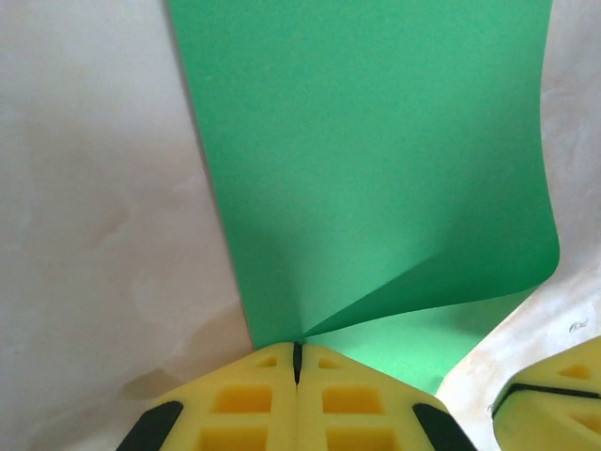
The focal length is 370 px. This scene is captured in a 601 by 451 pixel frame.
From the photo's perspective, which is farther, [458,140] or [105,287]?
[458,140]

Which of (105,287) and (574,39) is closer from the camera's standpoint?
(105,287)

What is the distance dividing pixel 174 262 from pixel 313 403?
0.121 feet

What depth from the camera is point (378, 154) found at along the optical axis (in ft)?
0.282

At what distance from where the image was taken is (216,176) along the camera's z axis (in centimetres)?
7.0

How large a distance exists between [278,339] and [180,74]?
2.45 inches

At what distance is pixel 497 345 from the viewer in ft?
0.454

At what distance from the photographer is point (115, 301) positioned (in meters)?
0.070

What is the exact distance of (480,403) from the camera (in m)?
0.147

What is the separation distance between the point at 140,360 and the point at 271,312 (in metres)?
0.030

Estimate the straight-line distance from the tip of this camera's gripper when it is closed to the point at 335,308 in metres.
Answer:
0.017

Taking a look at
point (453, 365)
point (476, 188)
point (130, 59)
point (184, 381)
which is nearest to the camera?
point (130, 59)

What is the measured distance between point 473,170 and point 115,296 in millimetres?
94

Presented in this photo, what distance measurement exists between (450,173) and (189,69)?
0.230ft

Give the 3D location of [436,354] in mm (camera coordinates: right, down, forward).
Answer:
(47, 41, 121)

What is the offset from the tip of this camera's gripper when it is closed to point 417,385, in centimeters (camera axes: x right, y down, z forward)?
(4.0, 1.8, 2.8)

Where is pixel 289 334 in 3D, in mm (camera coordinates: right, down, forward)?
(-1, 26, 91)

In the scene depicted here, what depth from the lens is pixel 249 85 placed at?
0.068m

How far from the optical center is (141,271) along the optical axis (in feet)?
0.231

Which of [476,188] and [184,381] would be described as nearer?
[184,381]

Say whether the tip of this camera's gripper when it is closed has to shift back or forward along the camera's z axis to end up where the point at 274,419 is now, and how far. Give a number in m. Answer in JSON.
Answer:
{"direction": "back", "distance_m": 0.034}

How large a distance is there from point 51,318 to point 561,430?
0.099 metres

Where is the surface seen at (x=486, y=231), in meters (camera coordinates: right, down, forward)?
(0.059, 0.001, 0.112)

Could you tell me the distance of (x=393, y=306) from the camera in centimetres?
10.5

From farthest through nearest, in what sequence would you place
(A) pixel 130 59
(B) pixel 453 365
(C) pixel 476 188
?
1. (B) pixel 453 365
2. (C) pixel 476 188
3. (A) pixel 130 59

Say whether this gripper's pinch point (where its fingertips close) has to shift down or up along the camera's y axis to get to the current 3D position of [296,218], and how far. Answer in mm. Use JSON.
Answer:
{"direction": "up", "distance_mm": 36}

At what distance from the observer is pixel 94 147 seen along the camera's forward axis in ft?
0.197
